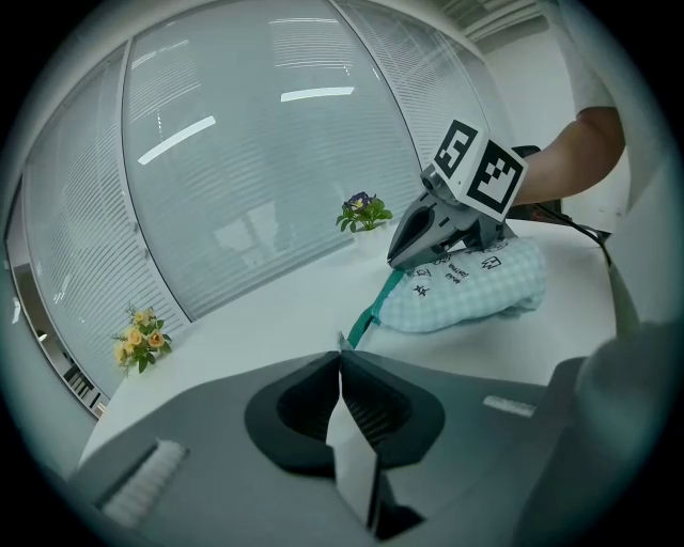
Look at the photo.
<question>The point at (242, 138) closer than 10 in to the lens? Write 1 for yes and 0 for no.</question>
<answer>0</answer>
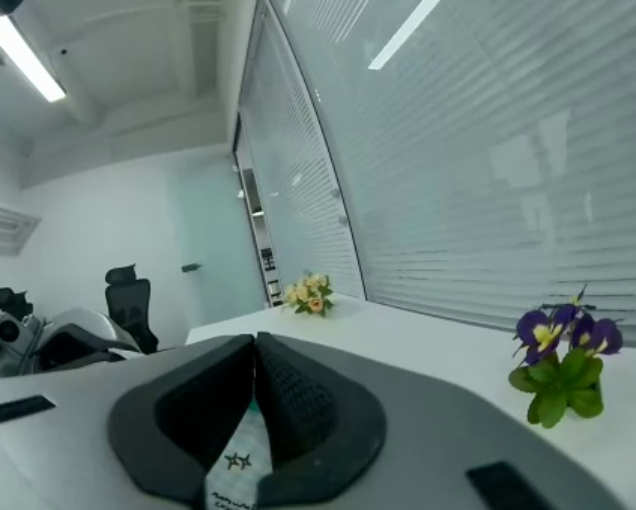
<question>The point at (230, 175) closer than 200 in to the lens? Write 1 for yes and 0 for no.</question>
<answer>1</answer>
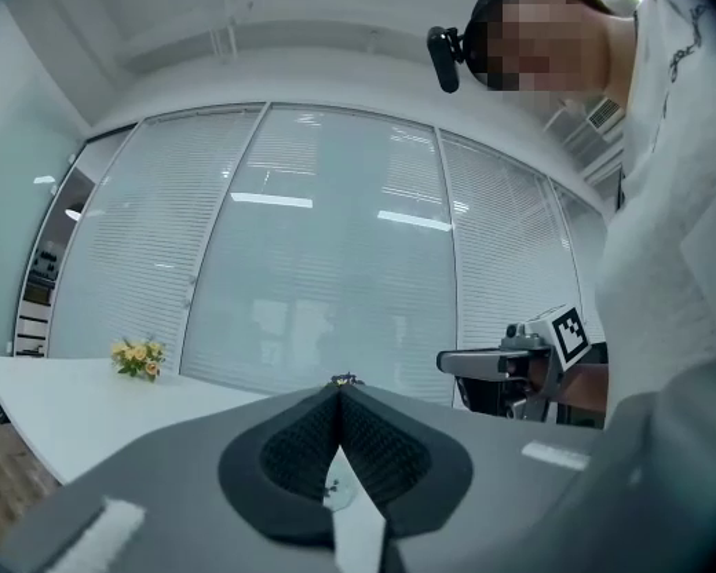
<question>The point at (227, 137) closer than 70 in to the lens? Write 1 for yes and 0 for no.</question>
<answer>1</answer>
